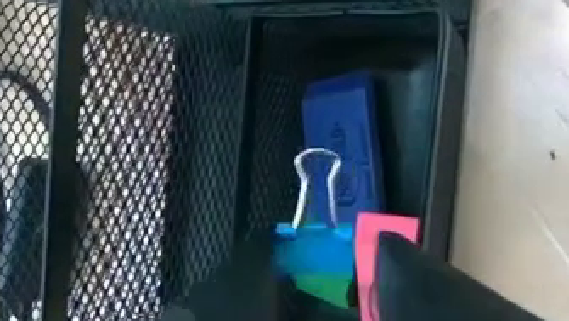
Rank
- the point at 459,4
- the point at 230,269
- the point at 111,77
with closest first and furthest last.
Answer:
1. the point at 230,269
2. the point at 111,77
3. the point at 459,4

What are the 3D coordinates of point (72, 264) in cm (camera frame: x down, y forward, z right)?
(1.9, 10.2, -4.0)

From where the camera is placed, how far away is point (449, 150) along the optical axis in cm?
14.0

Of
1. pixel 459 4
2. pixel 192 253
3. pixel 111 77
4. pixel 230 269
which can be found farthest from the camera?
pixel 192 253

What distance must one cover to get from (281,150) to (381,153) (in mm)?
30

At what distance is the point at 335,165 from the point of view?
160 millimetres

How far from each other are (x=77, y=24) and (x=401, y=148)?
0.101 metres

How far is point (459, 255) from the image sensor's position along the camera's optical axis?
0.529 feet

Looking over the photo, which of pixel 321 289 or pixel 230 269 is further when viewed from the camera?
pixel 321 289

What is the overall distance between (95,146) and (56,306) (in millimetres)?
31

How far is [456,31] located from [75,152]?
97 millimetres

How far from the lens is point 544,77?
0.492 feet

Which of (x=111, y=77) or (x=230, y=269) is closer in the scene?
(x=230, y=269)

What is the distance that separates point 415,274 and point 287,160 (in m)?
0.090

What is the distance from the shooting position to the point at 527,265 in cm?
15.2

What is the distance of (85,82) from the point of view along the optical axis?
0.101 meters

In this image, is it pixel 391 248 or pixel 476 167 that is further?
pixel 476 167

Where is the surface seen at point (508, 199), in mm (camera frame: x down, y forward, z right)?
(11, 155, 63)

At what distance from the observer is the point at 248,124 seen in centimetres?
15.2

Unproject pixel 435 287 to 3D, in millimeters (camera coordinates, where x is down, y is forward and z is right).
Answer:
(18, 79, 22)

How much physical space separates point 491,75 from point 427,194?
45mm

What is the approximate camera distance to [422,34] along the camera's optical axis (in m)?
0.160

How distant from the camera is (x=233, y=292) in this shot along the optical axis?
0.077m
